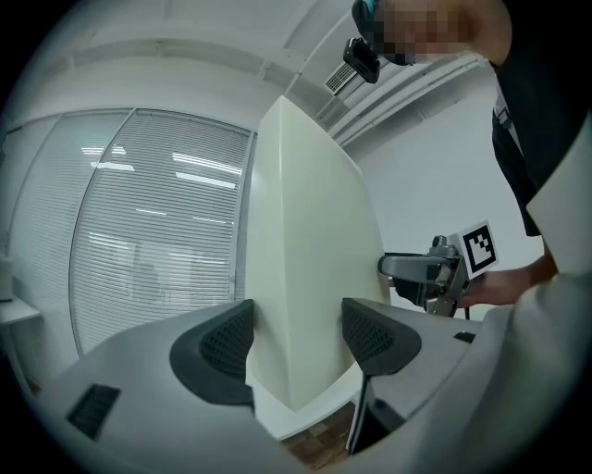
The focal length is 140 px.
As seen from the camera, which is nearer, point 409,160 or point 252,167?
point 252,167

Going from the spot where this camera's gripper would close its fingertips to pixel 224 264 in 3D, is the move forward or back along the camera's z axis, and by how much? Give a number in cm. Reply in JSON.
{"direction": "forward", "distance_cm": 69.2}

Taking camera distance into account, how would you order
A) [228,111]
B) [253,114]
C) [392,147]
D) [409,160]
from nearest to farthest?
1. [228,111]
2. [253,114]
3. [409,160]
4. [392,147]

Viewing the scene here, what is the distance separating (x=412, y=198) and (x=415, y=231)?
387 millimetres

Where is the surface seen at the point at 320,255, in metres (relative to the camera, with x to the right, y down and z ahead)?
(0.016, 0.015, 0.096)

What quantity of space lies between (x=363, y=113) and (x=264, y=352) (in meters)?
2.557

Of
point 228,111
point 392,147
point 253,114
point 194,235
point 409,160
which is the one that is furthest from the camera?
point 392,147

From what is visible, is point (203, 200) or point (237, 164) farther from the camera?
point (237, 164)

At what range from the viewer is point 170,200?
2.236 feet

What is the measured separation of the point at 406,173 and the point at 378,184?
1.215ft

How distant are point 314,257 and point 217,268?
34.17 inches

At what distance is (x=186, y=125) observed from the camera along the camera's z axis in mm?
763

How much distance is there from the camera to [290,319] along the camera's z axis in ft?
0.225

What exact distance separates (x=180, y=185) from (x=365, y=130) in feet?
7.877

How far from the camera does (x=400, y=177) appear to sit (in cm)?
138.8

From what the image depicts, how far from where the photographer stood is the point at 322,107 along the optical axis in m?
1.738

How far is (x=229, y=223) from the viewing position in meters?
0.864

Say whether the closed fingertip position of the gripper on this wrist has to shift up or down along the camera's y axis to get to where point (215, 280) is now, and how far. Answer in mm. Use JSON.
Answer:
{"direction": "down", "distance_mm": 224}

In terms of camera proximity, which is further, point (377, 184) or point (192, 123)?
point (377, 184)

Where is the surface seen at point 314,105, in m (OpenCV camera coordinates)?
(0.279, -2.022, 1.715)

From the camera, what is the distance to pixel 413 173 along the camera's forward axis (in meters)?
1.288

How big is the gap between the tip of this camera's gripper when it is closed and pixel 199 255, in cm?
86.3

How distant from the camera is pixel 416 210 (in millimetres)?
1203

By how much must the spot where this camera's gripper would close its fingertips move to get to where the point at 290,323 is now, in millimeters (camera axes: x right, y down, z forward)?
(-11, -5, -42)

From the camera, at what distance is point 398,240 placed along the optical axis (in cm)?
126.7

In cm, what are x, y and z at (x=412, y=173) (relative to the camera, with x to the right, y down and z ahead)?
(135.7, -71.8, 130.1)

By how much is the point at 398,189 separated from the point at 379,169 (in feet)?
1.308
